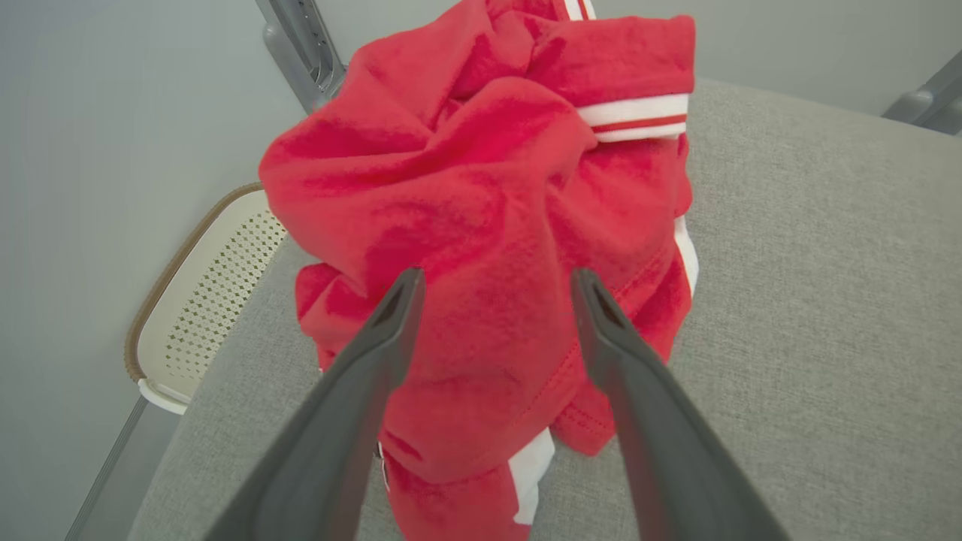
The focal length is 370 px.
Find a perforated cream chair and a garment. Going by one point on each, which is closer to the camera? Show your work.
Perforated cream chair: pixel (210, 292), depth ~ 50.2 cm
Garment: pixel (482, 217), depth ~ 11.4 cm
Depths: 11.4 < 50.2
Closer to the camera: garment
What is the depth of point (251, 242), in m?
0.53
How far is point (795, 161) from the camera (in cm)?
24.7
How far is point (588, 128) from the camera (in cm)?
15.9
